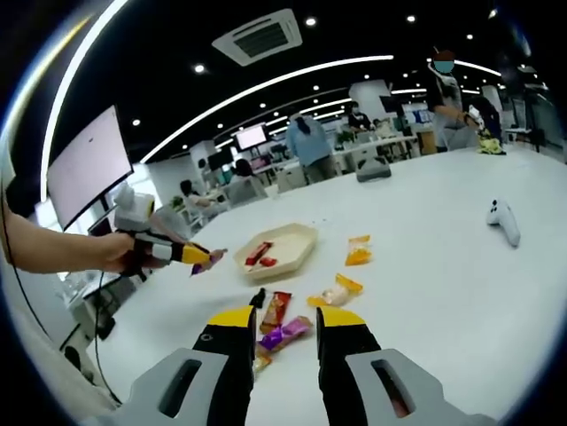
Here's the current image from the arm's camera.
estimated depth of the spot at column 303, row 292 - 30 centimeters.
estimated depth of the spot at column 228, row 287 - 39 centimeters.
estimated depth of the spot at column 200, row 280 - 46 centimeters.
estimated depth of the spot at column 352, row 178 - 90 centimeters.
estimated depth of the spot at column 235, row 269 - 46 centimeters.
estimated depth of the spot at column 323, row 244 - 43 centimeters.
